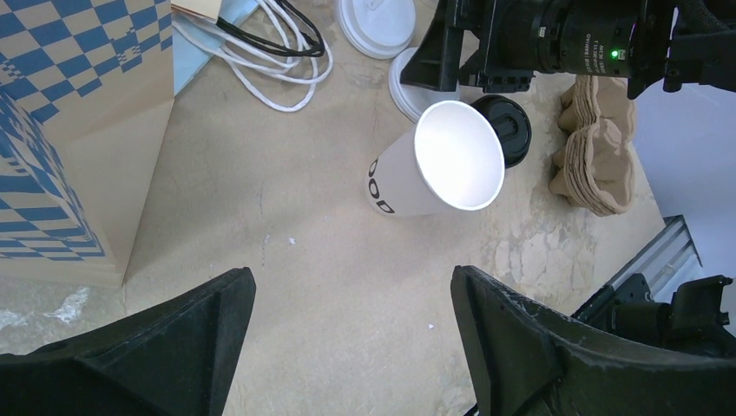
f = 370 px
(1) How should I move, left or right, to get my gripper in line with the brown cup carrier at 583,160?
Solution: Right.
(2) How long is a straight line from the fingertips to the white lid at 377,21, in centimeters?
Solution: 32.1 centimeters.
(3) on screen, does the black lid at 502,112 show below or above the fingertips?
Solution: Above.
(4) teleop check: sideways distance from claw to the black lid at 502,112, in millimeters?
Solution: Right by 153 millimeters.
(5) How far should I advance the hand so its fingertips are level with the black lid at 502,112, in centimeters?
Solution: 28.5 centimeters.
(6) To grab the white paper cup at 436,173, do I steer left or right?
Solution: Right.
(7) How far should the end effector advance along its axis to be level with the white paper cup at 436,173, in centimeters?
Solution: 13.1 centimeters.
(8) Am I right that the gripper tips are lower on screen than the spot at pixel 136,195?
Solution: Yes.
